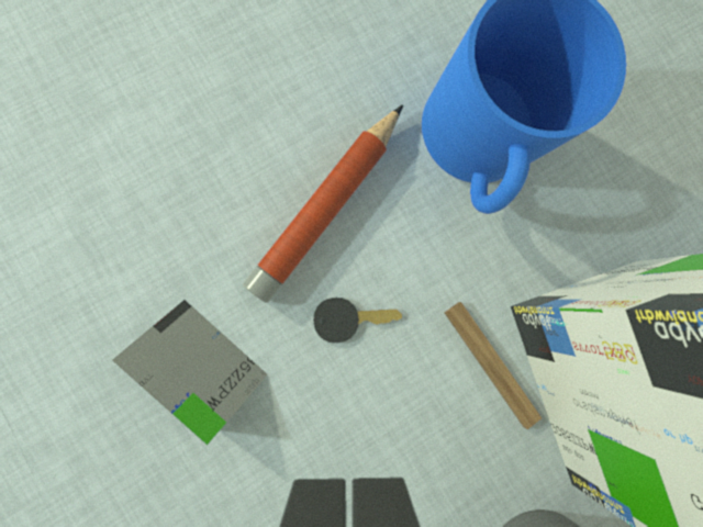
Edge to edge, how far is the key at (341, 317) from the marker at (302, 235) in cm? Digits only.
2.4
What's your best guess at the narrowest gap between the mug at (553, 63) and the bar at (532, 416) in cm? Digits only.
5.6
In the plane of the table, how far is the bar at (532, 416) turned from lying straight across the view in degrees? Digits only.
55
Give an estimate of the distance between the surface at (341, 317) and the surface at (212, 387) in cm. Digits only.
8.1
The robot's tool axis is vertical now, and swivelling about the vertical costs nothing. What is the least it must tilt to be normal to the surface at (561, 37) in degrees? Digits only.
89
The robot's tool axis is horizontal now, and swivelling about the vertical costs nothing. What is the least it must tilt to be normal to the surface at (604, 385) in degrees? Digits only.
0
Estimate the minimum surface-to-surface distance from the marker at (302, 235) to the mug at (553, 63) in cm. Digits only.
1.4
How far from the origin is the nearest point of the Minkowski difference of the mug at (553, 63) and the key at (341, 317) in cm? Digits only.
7.4
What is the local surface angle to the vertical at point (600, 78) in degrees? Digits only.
0
